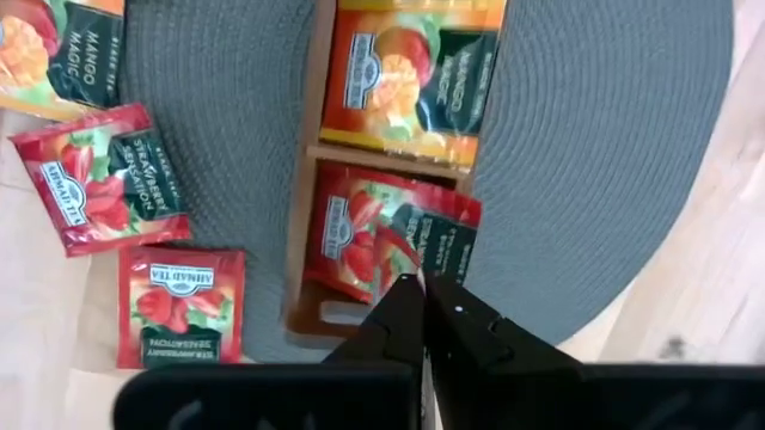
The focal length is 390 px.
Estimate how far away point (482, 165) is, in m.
0.223
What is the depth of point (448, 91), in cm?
16.5
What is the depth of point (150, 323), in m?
0.210
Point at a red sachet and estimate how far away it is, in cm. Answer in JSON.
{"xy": [97, 161], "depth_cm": 18.3}
